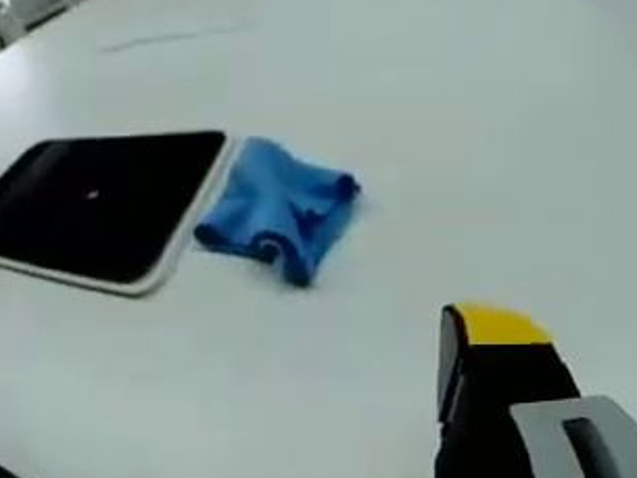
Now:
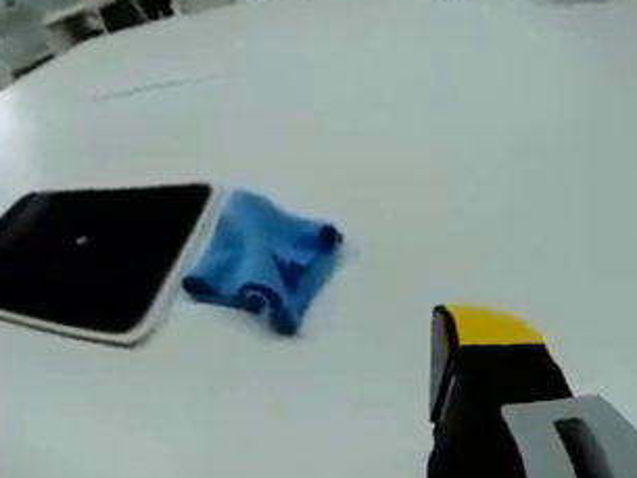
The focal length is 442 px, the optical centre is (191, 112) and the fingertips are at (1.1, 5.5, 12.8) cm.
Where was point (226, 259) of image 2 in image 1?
[239, 208]
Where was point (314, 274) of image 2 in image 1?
[330, 224]
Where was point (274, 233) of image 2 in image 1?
[290, 182]
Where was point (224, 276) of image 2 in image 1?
[237, 225]
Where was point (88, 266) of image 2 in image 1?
[98, 215]
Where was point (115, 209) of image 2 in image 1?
[127, 157]
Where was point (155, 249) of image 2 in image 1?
[166, 198]
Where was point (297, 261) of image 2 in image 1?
[314, 210]
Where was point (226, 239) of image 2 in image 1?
[240, 187]
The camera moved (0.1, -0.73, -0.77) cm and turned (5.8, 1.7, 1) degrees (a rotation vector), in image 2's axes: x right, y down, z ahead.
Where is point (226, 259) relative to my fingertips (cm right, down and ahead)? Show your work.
In image 1: (239, 208)
Lens distortion: small
Corrected for the turn = (239, 208) rotated by (-5.8, -1.7, -1) degrees = (229, 255)
Disparity in y = 255 - 259 = -4 px, too small to triangulate
Estimated depth ~ 25.9 cm
Right of the camera ~ 2.1 cm
Down from the camera ~ 9.0 cm
Offset = (right, down, depth) - fingertips = (2.1, 9.0, 25.9) - (1.1, 5.5, 12.8) = (1.0, 3.5, 13.1) cm
If I closed now, would that point be between the fingertips? no
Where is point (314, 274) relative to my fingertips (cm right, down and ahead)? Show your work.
In image 1: (330, 224)
Lens distortion: too large to triangulate
Estimated depth ~ 22.8 cm
Right of the camera ~ 6.8 cm
Down from the camera ~ 9.0 cm
Offset = (right, down, depth) - fingertips = (6.8, 9.0, 22.8) - (1.1, 5.5, 12.8) = (5.7, 3.5, 10.0) cm
If I closed now, would that point be between the fingertips? no
